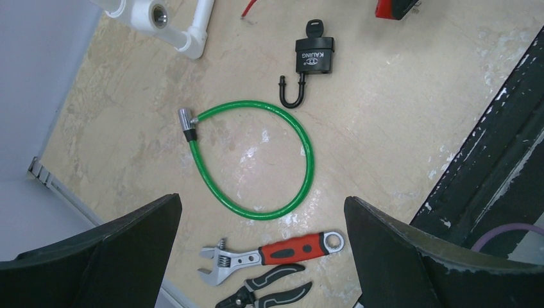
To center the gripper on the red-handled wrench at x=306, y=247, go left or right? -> Should be right.
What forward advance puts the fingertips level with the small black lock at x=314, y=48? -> Something like 0.298m.
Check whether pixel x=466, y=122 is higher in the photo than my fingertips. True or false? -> True.
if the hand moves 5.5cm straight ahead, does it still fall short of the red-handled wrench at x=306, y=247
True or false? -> true
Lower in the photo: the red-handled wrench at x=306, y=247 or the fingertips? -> The red-handled wrench at x=306, y=247 is lower in the photo.
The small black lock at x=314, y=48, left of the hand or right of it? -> Pretty sure it's right.
